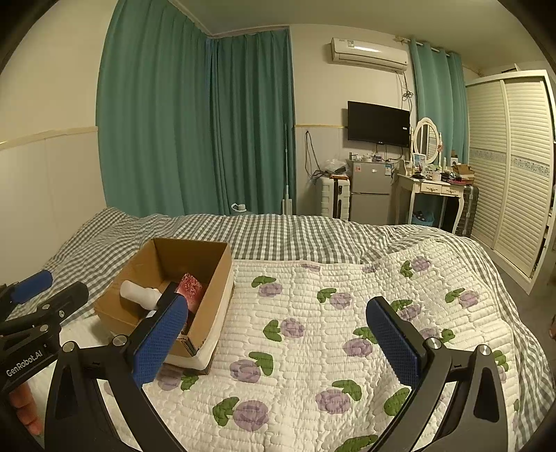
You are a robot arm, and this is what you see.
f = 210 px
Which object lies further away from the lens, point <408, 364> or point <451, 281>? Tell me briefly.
Between point <408, 364> and point <451, 281>, the one lying at greater depth is point <451, 281>.

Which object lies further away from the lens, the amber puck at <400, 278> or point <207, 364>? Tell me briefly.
I don't see any amber puck in this image.

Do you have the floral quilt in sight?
yes

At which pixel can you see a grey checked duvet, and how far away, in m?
<295, 236>, 0.574 m

